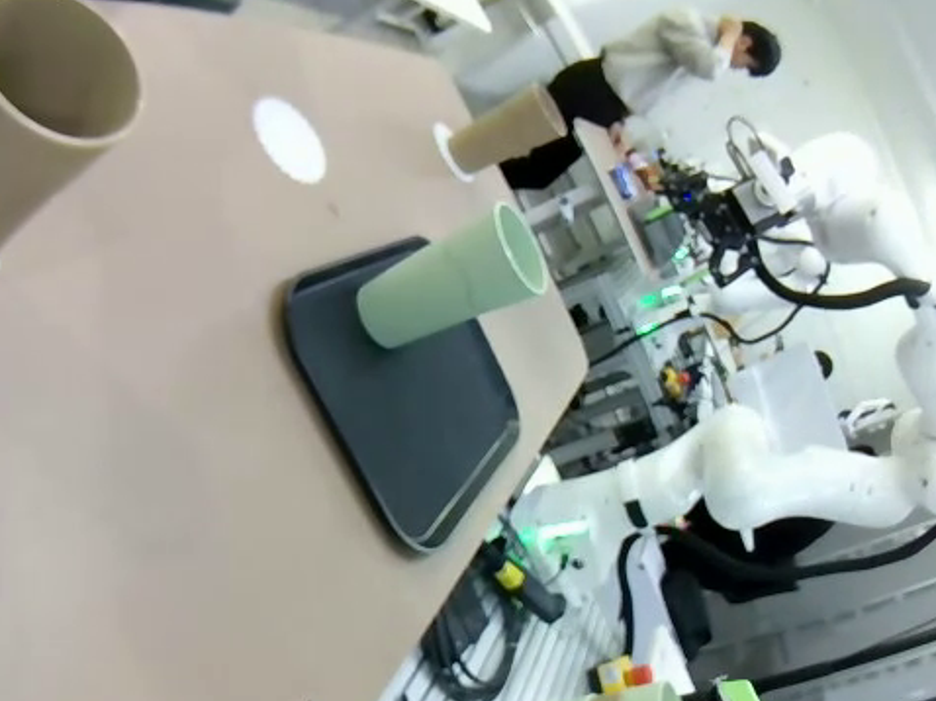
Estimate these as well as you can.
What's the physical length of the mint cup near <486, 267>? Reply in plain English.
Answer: The longest measurement of the mint cup near <486, 267> is around 173 millimetres.
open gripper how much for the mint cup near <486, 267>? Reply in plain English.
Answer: The width across the mint cup near <486, 267> works out to 73 millimetres.
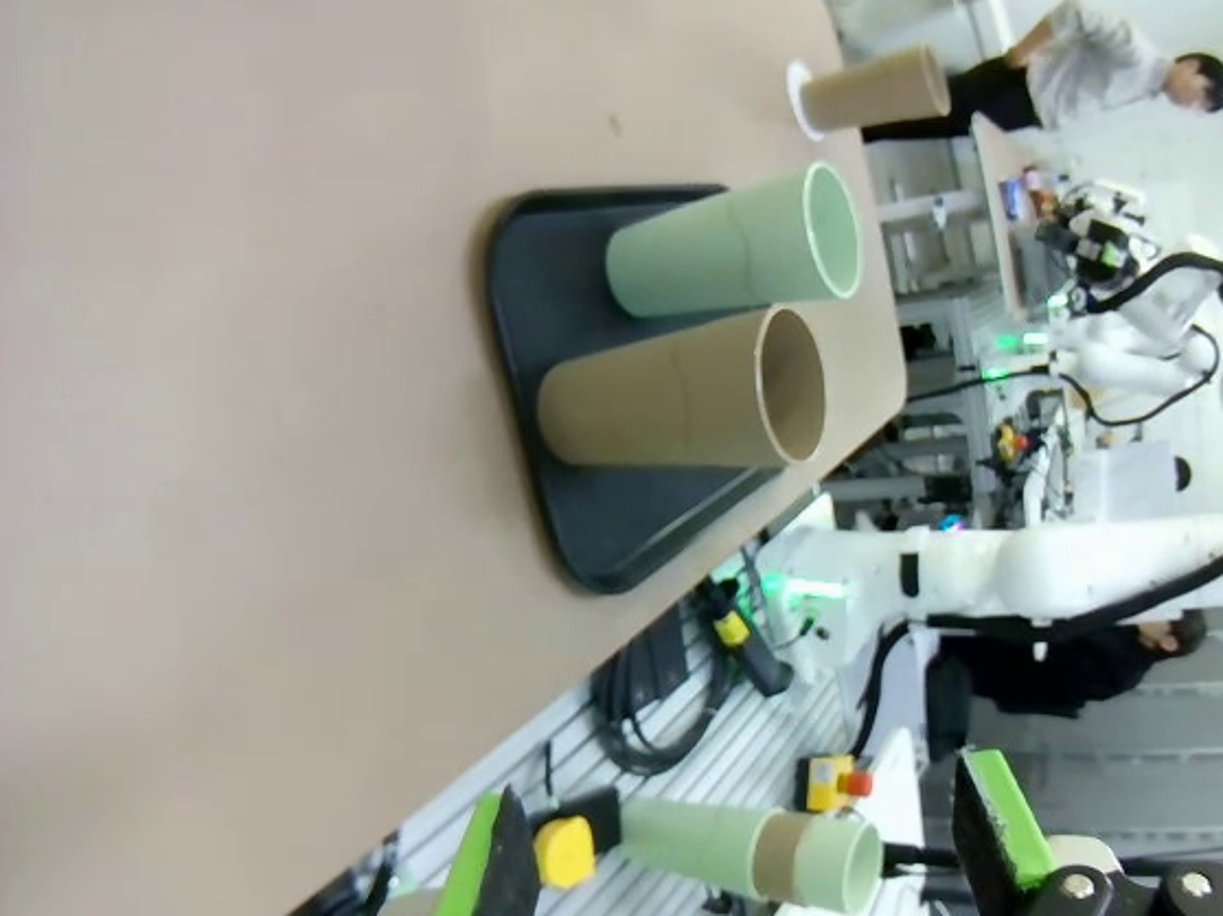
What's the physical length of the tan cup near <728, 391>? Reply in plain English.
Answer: The longest measurement of the tan cup near <728, 391> is around 167 millimetres.
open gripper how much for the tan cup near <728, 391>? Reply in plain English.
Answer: The width across the tan cup near <728, 391> works out to 72 millimetres.
